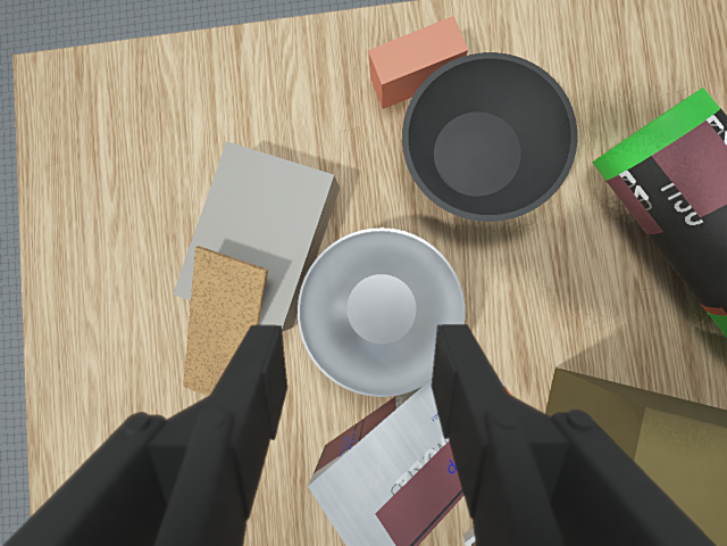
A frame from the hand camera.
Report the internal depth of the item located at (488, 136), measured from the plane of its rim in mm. 31 mm.
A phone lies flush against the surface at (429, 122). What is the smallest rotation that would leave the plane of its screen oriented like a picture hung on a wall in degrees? 36 deg.
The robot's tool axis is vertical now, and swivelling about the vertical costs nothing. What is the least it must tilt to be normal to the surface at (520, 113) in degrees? 53 deg.
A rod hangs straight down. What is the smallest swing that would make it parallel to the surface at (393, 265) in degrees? 52 deg.
